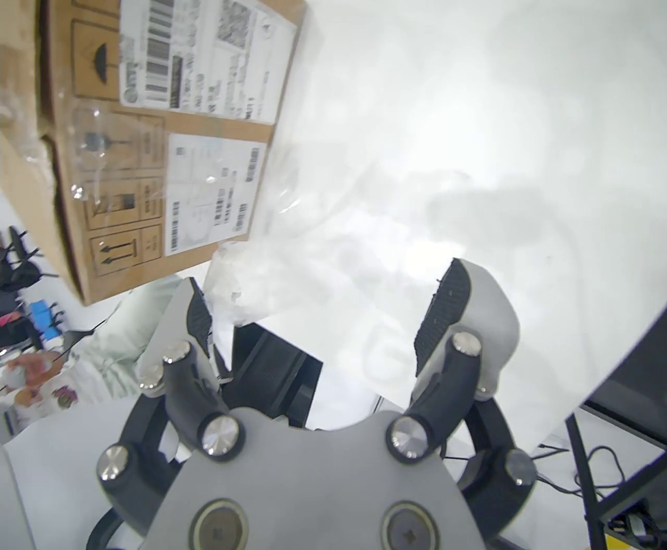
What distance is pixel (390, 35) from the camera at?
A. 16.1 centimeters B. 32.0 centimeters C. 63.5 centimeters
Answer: A
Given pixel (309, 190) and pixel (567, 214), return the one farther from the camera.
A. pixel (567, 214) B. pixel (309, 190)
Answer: B
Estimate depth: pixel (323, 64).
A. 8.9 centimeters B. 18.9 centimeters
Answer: B
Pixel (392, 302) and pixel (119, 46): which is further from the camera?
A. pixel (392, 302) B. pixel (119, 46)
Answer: A
